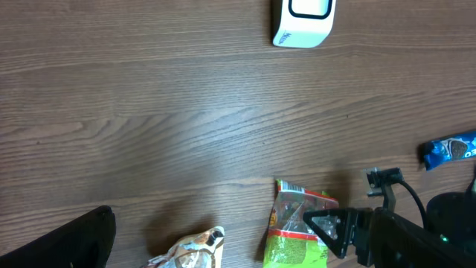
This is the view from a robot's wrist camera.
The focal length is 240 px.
Operator: Do I correct left or right to get aligned with the colorful candy bag at <296, 249>?
Robot: Right, no doubt.
Operator: In gripper-forward terms, how far away is the colorful candy bag at <296, 249> from the tips?
Robot: That'd be 19.6 cm.
